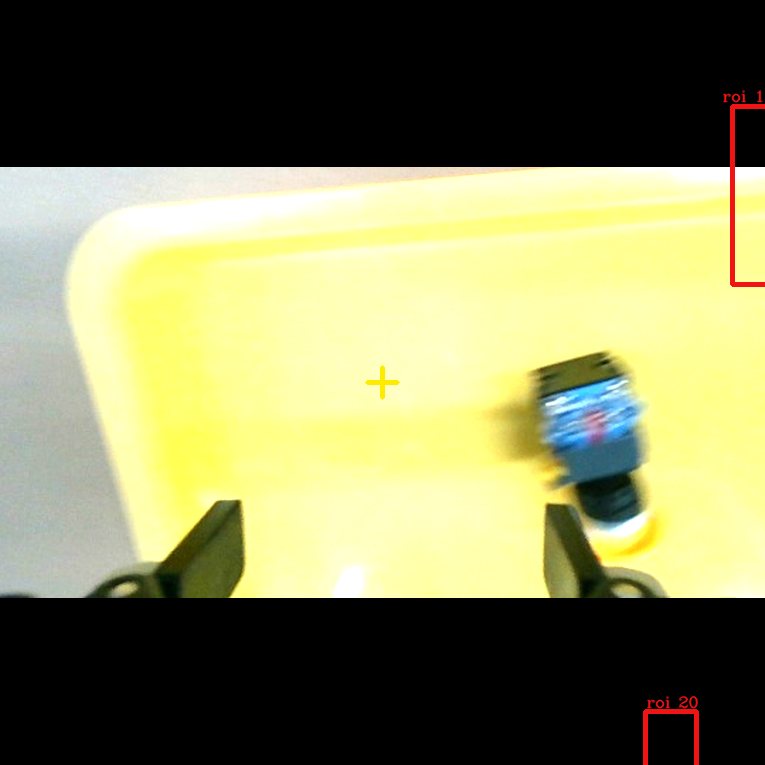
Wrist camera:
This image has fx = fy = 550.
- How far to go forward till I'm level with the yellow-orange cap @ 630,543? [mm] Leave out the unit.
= 46
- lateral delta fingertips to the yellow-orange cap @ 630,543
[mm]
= 88 right
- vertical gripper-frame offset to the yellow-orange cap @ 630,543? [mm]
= 33 down
